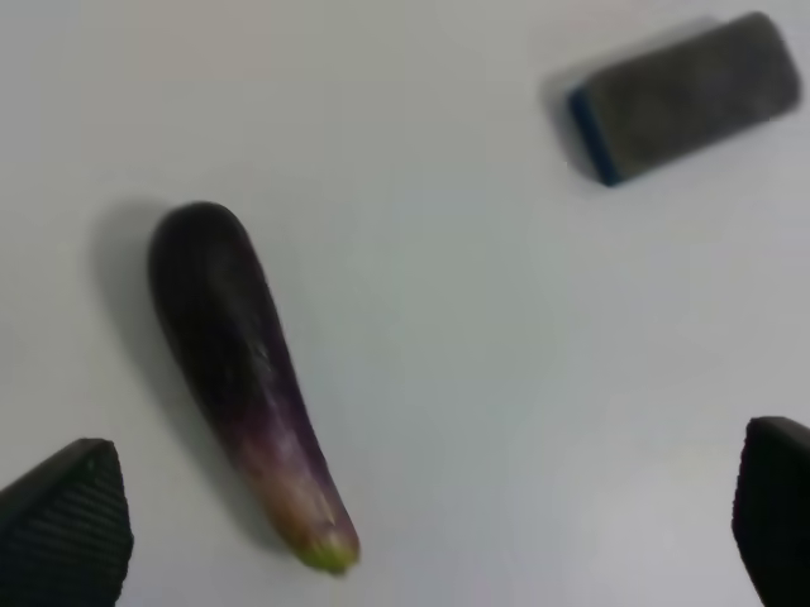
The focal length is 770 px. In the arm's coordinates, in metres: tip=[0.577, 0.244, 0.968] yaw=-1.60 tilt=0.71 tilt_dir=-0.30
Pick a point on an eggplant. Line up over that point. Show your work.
Eggplant: at (243, 377)
Going straight down, the gripper lands at: (314, 505)
Error right in the image ≈ -0.027 m
Error up in the image ≈ 0.046 m
Image right, in the arm's axes = (cos(yaw), sin(yaw)) = (cos(-1.60), sin(-1.60)) = (-0.029, -1.000)
Image up, in the arm's axes = (-sin(yaw), cos(yaw)) = (1.000, -0.029)
Move = error right · image right + error up · image up = -0.027 · (-0.029, -1.000) + 0.046 · (1.000, -0.029) = (0.047, 0.026) m
New position = tip + move = (0.577, 0.244) + (0.047, 0.026) = (0.624, 0.270) m
Distance to move = √(0.047² + 0.026²) = 0.054 m
Lined up already (within 0.02 m)? 0.054 ≥ 0.02, so no
